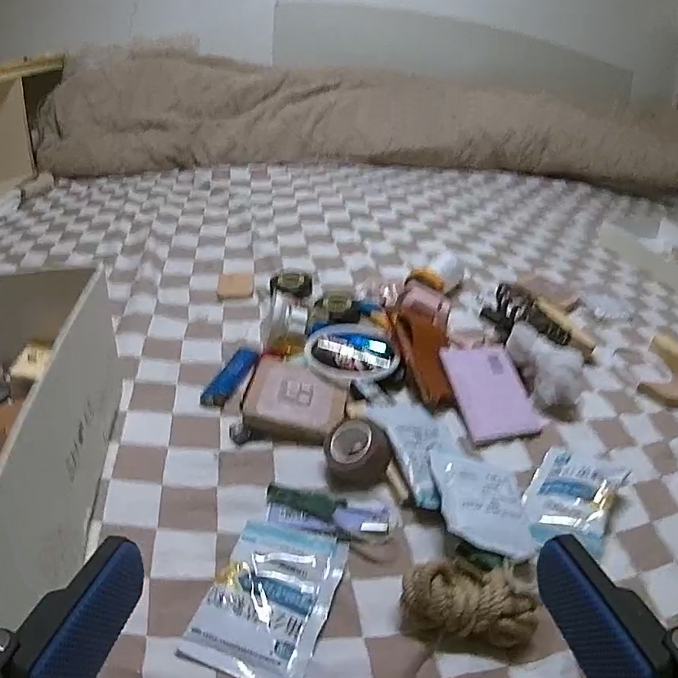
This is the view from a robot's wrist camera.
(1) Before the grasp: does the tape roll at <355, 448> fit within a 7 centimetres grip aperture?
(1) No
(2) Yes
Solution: (2)
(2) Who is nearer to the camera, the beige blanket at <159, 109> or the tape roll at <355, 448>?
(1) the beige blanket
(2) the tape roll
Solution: (2)
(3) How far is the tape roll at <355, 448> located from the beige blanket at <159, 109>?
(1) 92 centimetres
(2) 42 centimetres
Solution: (1)
